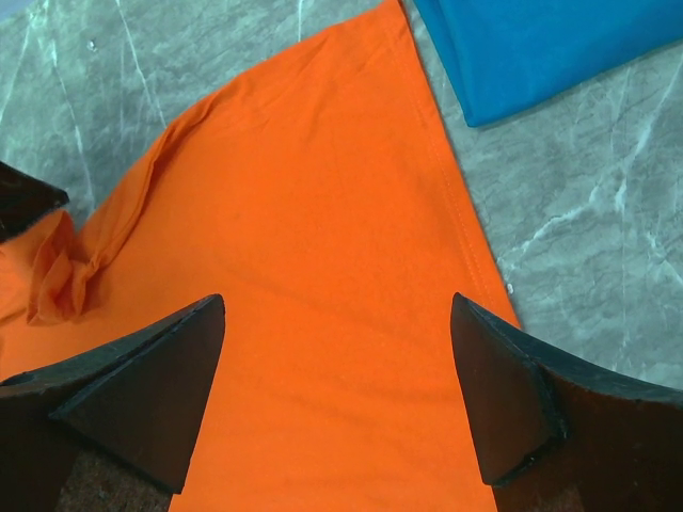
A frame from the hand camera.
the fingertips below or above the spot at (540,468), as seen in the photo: Above.
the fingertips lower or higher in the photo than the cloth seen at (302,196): Lower.
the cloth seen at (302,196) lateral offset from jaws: 3.6 cm to the left.
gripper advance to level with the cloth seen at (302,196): 17.7 cm.
